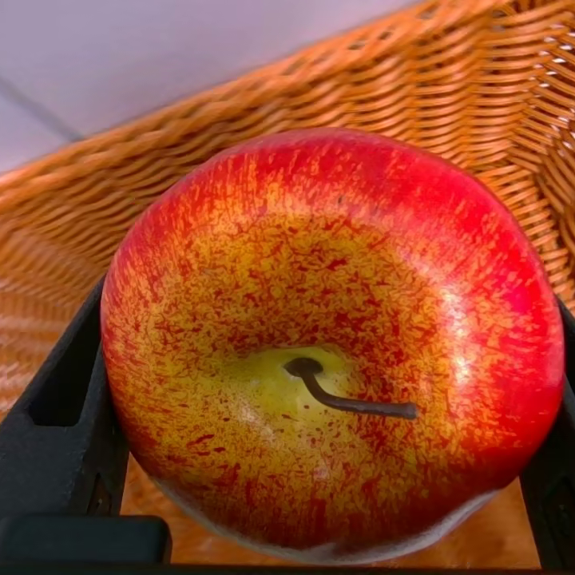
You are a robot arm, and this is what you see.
the apple at (331, 316) width: 2.7 inches
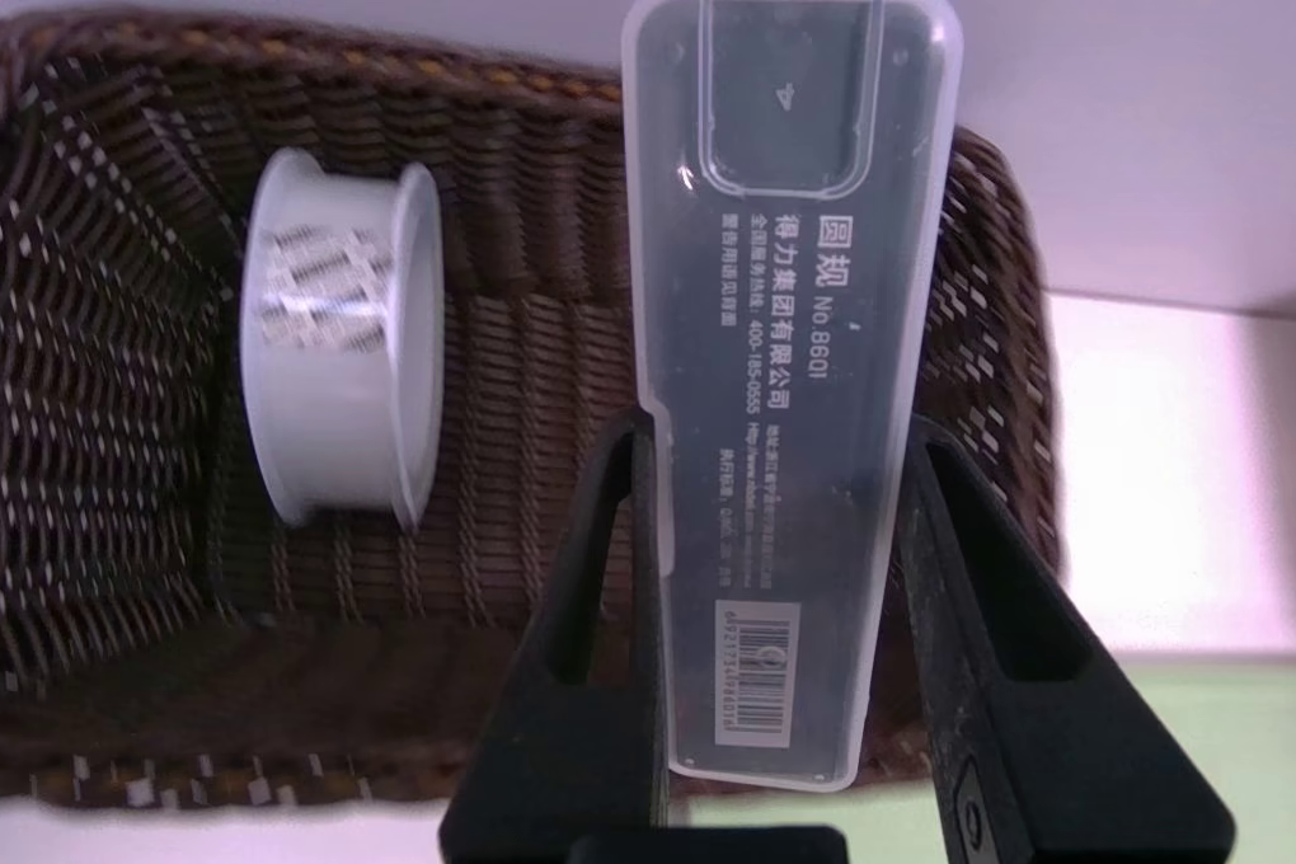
the barcode at (757, 624) width: 0.6 inches
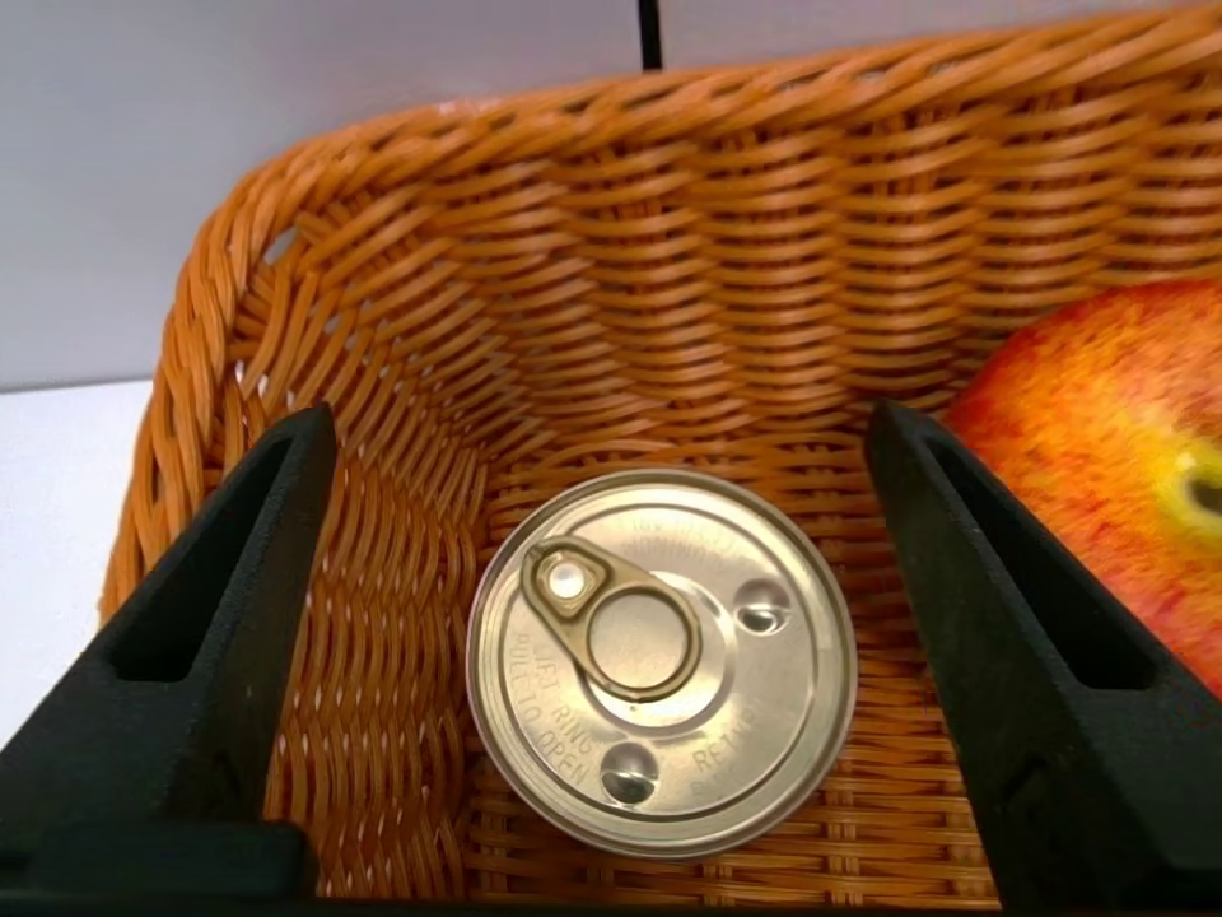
the tin at (663, 657) width: 2.6 inches
